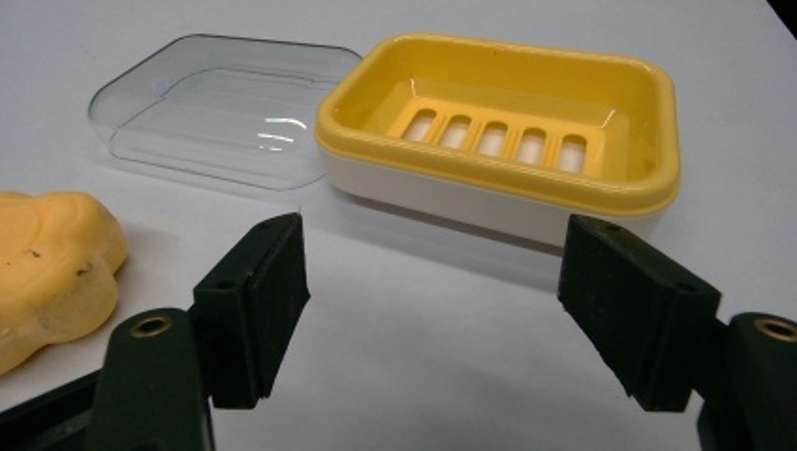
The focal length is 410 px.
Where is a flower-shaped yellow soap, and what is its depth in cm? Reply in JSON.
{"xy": [62, 235], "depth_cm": 12.8}
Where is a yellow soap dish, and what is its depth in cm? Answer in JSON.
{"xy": [499, 136], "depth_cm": 19.0}
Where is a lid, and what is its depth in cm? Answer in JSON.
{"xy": [205, 113], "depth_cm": 23.0}
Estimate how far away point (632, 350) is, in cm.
7.4
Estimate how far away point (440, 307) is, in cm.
13.9
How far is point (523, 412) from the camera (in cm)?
11.5
